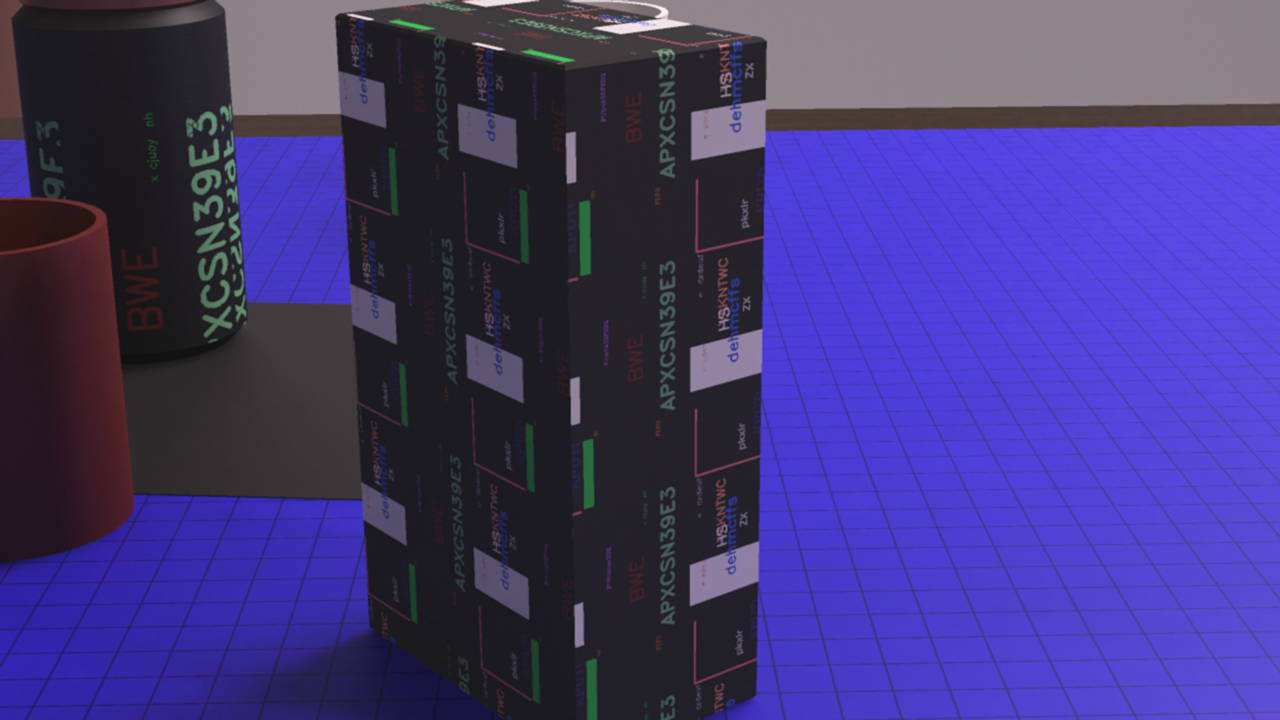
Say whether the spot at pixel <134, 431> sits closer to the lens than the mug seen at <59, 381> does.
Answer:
No
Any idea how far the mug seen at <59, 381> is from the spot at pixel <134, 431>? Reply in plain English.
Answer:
Roughly 4.4 inches in a straight line.
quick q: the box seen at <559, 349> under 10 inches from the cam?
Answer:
No
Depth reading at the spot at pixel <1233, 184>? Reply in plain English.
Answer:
Somewhere near 39.6 inches.
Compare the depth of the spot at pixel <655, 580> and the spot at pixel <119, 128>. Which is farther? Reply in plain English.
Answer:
It would be the spot at pixel <119, 128>.
